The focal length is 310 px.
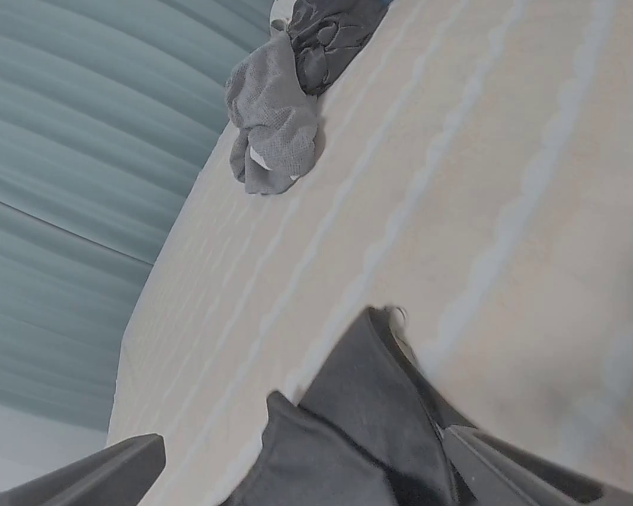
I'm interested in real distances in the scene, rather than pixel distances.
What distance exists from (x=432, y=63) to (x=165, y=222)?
58.68 inches

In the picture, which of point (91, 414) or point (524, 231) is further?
point (91, 414)

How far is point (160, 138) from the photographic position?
1.299 m

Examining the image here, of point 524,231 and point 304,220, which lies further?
point 304,220

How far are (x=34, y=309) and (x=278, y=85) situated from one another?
1888 mm

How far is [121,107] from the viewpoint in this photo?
1171 mm

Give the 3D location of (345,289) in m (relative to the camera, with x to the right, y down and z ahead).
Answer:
(0.021, 0.026, 0.222)

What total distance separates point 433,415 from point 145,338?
914mm

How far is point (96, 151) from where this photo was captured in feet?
3.919

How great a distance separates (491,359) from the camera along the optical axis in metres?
0.125

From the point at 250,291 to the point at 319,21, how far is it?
369mm

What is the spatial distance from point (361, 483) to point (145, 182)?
154.8 cm

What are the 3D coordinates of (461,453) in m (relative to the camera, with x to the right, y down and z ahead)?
(0.045, 0.059, 0.077)

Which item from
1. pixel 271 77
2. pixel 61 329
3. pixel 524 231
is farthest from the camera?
pixel 61 329

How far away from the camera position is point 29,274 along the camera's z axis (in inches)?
48.65

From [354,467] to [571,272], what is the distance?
0.144 m

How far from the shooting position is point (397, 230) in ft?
0.676

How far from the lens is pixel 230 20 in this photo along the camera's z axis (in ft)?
4.040

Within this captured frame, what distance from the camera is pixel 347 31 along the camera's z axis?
373mm

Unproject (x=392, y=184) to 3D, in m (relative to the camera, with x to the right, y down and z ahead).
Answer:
(0.057, -0.052, 0.228)

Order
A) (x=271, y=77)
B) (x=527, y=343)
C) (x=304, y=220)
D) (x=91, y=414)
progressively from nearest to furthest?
(x=527, y=343)
(x=304, y=220)
(x=271, y=77)
(x=91, y=414)

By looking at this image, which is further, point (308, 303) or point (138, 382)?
point (138, 382)

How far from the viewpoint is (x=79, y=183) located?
1.209 meters
